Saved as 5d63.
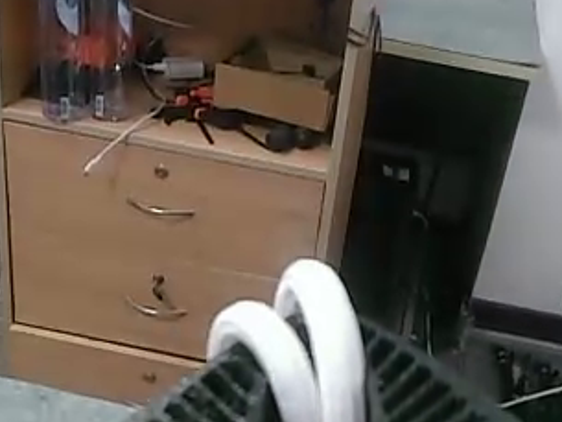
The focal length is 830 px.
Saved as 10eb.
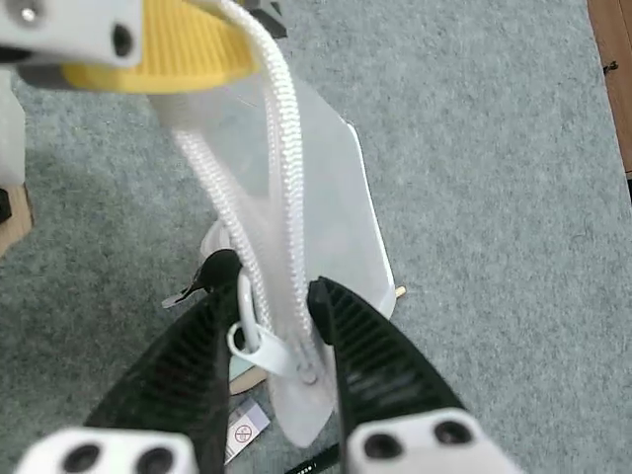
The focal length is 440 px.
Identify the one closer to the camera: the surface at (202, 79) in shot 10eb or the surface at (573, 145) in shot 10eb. Looks like the surface at (202, 79) in shot 10eb.
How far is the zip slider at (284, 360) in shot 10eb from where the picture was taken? About 0.13 m from the camera.
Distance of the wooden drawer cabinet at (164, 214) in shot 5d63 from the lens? About 1.36 m.
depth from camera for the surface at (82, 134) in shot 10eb 0.25 m from the camera.
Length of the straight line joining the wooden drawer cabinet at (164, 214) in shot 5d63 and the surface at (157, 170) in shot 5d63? About 0.08 m.
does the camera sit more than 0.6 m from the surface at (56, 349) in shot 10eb no
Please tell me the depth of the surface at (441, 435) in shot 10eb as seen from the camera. The camera is 0.08 m from the surface at (441, 435) in shot 10eb.
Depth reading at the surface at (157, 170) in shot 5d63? Around 1.32 m.
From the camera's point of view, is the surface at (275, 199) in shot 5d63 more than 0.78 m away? yes
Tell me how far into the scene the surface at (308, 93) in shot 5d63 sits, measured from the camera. Its depth is about 1.30 m.
